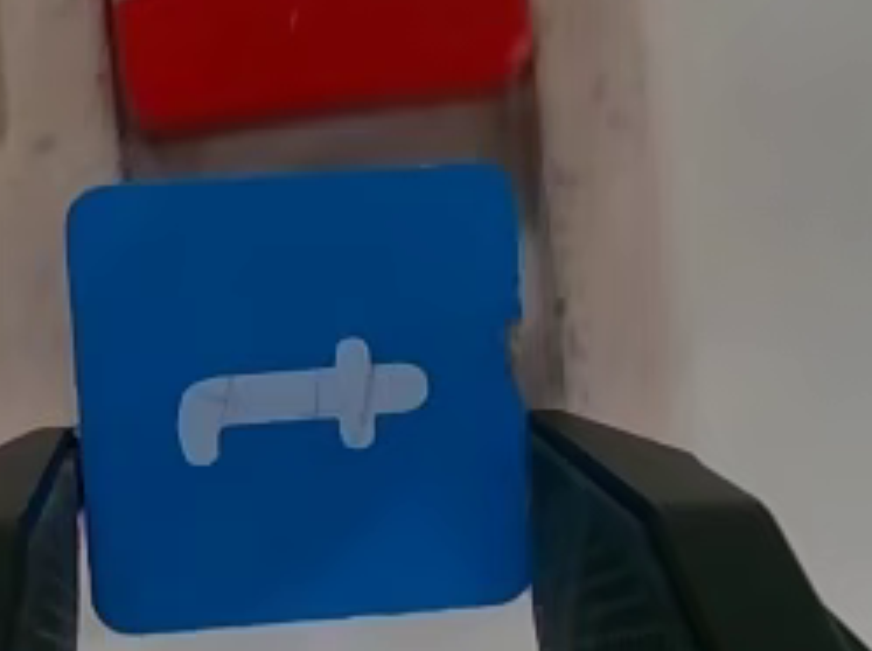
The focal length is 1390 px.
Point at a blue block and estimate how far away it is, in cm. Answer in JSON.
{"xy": [302, 414], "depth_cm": 9.3}
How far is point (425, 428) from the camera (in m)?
0.093
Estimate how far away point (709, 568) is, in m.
0.071
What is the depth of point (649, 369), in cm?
11.1
